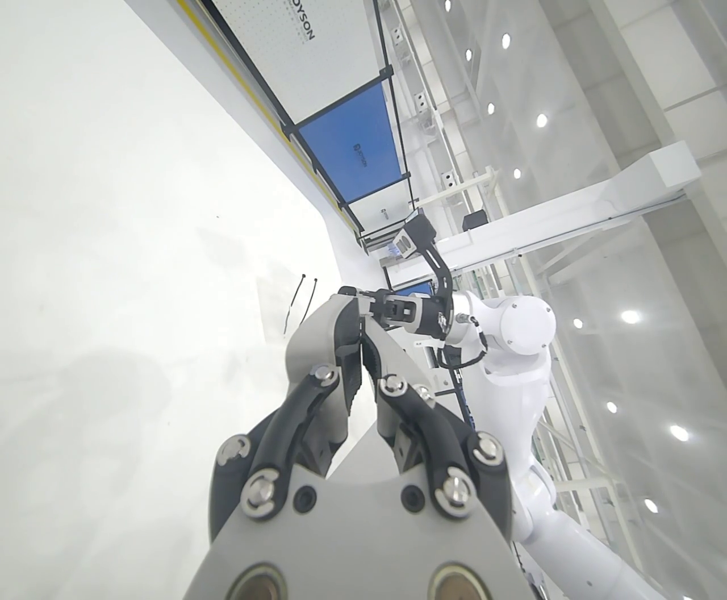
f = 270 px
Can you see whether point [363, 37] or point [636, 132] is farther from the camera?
It's point [636, 132].
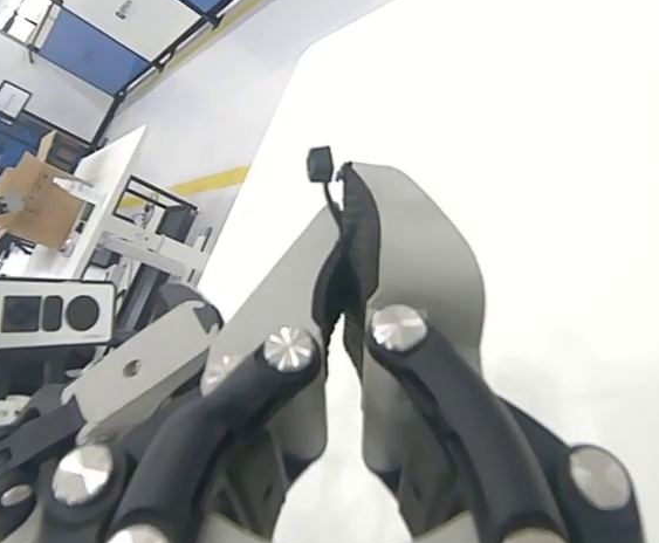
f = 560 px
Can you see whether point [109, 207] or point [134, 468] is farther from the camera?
It's point [109, 207].
